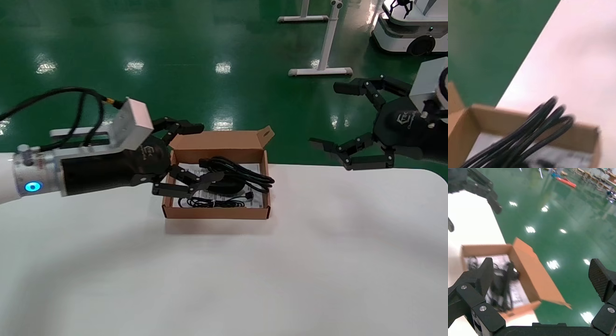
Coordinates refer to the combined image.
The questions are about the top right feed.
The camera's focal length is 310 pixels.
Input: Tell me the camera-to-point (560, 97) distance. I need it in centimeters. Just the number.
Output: 46
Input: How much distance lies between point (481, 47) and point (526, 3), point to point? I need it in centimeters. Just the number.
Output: 51
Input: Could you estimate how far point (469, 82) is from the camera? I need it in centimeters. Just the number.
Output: 161
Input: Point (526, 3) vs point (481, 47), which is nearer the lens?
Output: point (481, 47)
